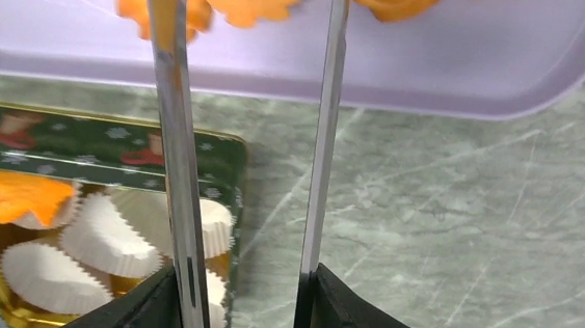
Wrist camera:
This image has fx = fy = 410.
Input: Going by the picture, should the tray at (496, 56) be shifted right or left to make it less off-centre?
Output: left
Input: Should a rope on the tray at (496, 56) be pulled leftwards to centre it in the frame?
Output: yes
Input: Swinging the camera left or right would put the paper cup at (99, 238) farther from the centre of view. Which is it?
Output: right
